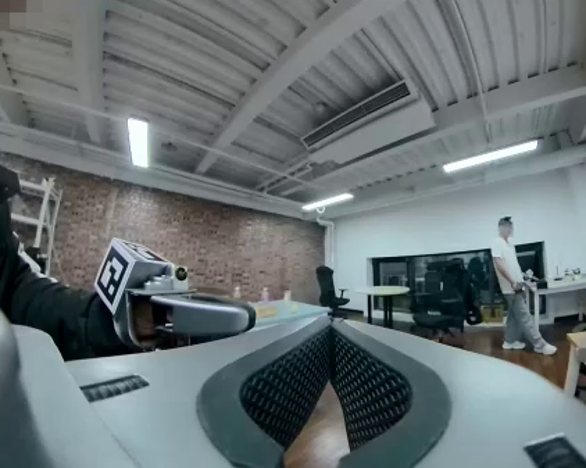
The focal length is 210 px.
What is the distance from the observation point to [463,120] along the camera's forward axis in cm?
161.6

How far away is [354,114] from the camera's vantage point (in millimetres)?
1864

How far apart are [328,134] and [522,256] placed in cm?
331.6

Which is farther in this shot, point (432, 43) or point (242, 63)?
point (242, 63)

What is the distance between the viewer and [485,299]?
2403 millimetres

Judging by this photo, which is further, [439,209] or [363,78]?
[439,209]

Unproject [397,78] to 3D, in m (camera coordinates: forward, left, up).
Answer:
(1.572, -0.984, 1.536)

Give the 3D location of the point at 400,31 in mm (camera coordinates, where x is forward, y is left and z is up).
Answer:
(1109, -805, 1650)

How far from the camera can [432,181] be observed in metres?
3.106

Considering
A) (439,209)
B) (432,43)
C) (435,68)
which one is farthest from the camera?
(439,209)

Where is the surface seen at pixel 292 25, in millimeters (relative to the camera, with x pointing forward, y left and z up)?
(1236, 81, 1645)

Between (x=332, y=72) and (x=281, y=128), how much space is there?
41.83 inches

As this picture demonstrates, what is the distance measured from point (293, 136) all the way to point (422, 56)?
6.078 feet

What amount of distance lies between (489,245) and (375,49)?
3.218 metres

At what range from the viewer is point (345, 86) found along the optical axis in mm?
1813

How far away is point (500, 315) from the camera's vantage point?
2.150m

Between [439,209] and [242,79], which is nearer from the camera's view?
[242,79]

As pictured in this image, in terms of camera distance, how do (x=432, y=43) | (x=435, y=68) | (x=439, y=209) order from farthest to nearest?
(x=439, y=209) → (x=435, y=68) → (x=432, y=43)

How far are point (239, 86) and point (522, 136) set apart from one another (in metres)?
3.823

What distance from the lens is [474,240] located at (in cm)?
264.2

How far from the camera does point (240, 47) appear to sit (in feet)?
4.820

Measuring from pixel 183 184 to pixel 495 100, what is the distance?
4856mm

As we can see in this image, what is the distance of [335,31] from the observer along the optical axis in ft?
3.571
